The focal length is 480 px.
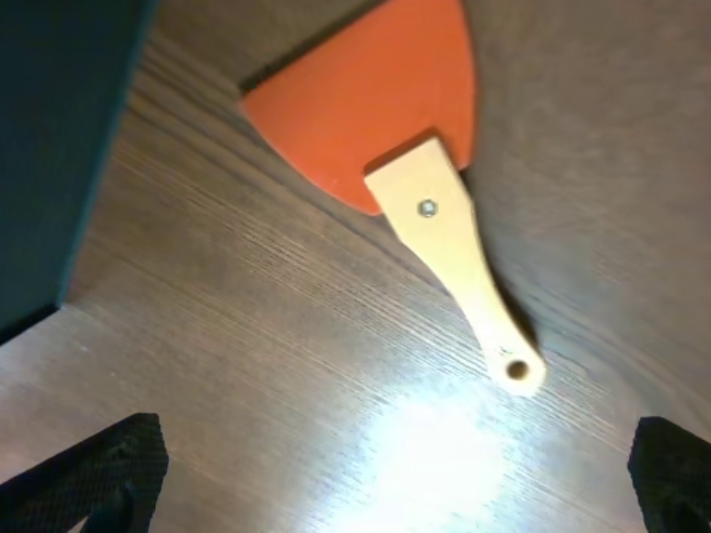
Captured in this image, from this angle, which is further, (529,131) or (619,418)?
(619,418)

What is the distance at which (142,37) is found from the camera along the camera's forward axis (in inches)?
8.08

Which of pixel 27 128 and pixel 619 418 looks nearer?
pixel 27 128

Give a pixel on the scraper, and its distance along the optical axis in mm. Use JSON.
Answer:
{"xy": [424, 193], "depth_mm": 197}

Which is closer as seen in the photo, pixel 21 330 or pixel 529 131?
pixel 529 131

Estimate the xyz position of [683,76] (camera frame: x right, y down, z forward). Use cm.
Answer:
(13.2, -7.7, 18.1)

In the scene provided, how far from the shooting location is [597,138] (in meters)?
0.194

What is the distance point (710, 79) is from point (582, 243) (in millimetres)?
82

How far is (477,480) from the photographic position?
0.268m

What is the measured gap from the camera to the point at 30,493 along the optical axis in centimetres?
6.7

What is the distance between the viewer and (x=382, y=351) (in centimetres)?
24.7

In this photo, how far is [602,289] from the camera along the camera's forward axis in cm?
21.7

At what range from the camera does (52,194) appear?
0.209m

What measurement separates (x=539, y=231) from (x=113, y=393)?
0.810ft

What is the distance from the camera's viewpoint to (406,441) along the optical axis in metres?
0.266

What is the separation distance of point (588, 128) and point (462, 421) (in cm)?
16.0

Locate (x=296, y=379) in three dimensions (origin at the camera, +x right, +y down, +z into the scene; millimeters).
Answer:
(-31, 61, 261)

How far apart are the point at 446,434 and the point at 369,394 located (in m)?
0.048
